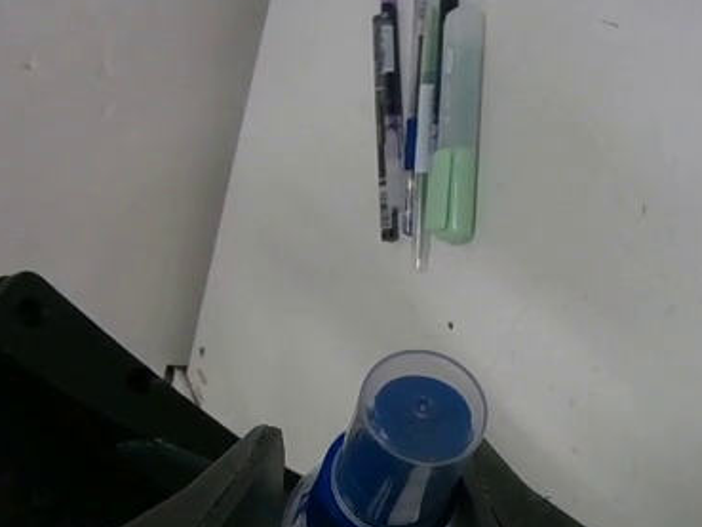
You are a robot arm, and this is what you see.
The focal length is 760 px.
distance camera the point at (141,132)
Use centimetres. No need to be exact. -> Around 72 centimetres
I want the one farther from the camera, the point at (548,234) or the point at (269,40). -> The point at (269,40)
The point at (299,183) nearer to the lens than the point at (118,200)? -> Yes
Camera-to-point at (73,71) range? Use centimetres. No need to be exact. -> Around 67 centimetres
Tell me how far into the scene the point at (343,109) sits, measured from the camera. Use centimetres. No need to be exact. -> Around 52 centimetres
